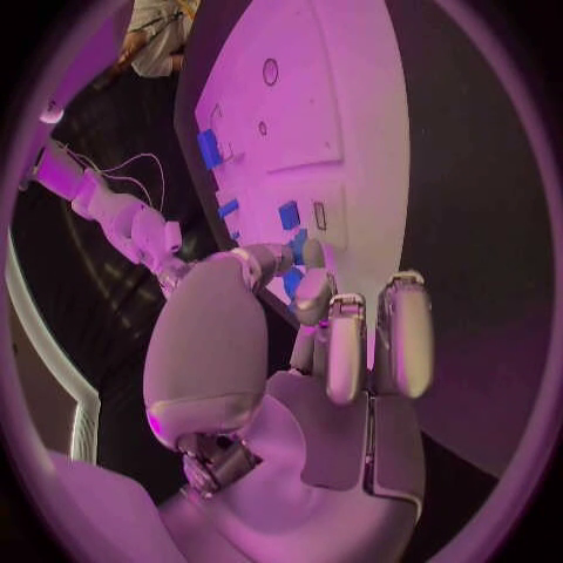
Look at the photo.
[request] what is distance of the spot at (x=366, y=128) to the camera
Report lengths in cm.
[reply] approx. 8.2 cm
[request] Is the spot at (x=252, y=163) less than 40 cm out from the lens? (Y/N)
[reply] Y
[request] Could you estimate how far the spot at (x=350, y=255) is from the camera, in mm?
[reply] approx. 152 mm
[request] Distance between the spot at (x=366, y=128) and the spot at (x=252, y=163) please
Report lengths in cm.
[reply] approx. 16.2 cm
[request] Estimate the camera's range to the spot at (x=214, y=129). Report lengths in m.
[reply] approx. 0.207 m
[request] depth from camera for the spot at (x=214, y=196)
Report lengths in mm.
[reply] approx. 405 mm
